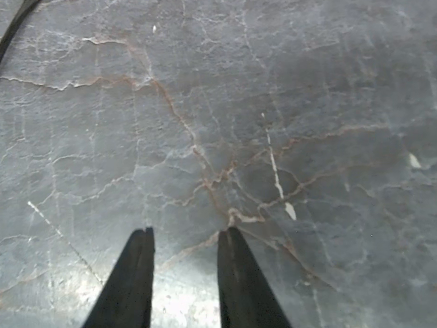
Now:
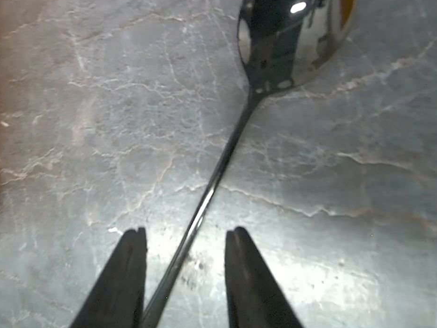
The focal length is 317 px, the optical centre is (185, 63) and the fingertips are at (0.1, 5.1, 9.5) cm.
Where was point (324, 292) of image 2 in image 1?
[68, 149]
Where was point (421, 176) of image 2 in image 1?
[131, 47]
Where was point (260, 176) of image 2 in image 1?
[31, 64]
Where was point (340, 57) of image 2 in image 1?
out of view
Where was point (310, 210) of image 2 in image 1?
[62, 85]
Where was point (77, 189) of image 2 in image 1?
out of view
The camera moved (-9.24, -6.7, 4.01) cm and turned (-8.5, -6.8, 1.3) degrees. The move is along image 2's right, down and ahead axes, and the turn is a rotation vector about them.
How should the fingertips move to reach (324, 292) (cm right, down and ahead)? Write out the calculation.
Same point in image 1: (68, 149)
Lens distortion: small
With the camera's turn undone = (68, 149) rotated by (8.5, 6.8, -1.3) degrees = (113, 100)
Shift in x = 113 - 324 = -211 px
Pixels from centre = 113 - 185 = -72 px
Depth = (focal length * move right - pixels from centre * move ahead) / shift = (317 * (-9.24) - (-72) * 4.01) / (-211) = (-2929.08 - (-288.72)) / (-211) = -2640.36 / (-211) = 12.5 cm
Right of the camera ≈ 5.5 cm
Down from the camera ≈ 8.4 cm
Offset = (right, down, depth) - fingertips = (5.5, 8.4, 12.5) - (0.1, 5.1, 9.5) = (5.4, 3.3, 3.0) cm
Would the fingertips close on that exact spot? no
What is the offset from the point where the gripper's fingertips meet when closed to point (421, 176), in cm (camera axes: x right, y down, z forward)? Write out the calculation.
Same point in image 1: (131, 47)
Lens distortion: small
With the camera's turn undone = (131, 47) rotated by (8.5, 6.8, -1.3) degrees = (168, 0)
Shift in x = 168 - 421 = -253 px
Pixels from centre = 168 - 185 = -17 px
Depth = (focal length * move right - pixels from centre * move ahead) / shift = (317 * (-9.24) - (-17) * 4.01) / (-253) = (-2929.08 - (-68.17)) / (-253) = -2860.91 / (-253) = 11.3 cm
Right of the camera ≈ 8.4 cm
Down from the camera ≈ 3.8 cm
Offset = (right, down, depth) - fingertips = (8.4, 3.8, 11.3) - (0.1, 5.1, 9.5) = (8.3, -1.3, 1.8) cm
Would the fingertips close on that exact spot? no
